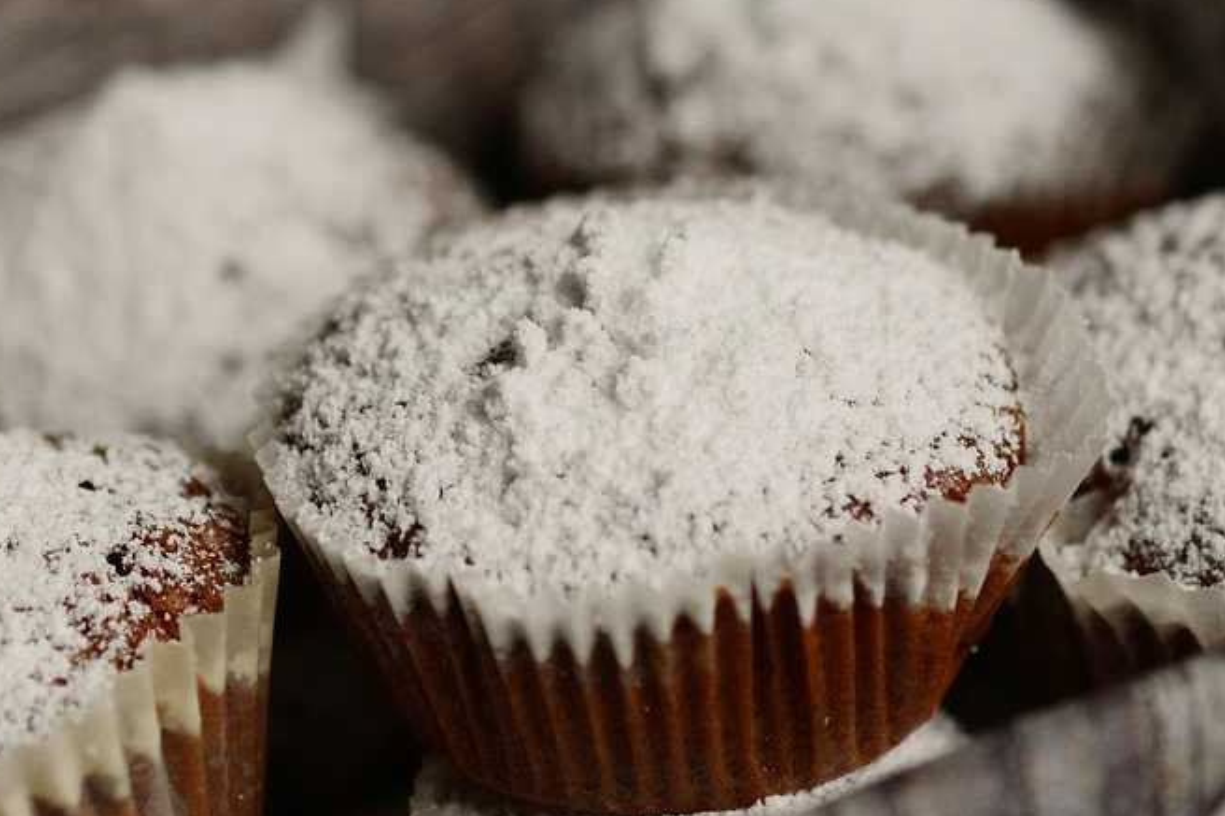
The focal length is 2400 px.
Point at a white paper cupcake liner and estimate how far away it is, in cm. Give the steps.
Position in the image: (736, 622)
Opposite edges: (441, 751), (1110, 413)
Size in the image = √((1110 - 441)² + (751 - 413)²) = 750 px
Real size ≈ 6.4 cm
Distance from the camera = focal length × real size / size in the image = 2400 × 6.4 / 750 = 20.5 cm
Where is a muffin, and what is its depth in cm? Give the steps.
Position in the image: (684, 482)
Opposite edges: (303, 548), (1098, 419)
Size in the image = √((1098 - 303)² + (548 - 419)²) = 805 px
Real size ≈ 6.8 cm
Distance from the camera = focal length × real size / size in the image = 2400 × 6.8 / 805 = 20.3 cm
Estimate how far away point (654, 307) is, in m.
0.204
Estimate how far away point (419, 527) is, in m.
0.201
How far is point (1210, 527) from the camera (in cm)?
21.3
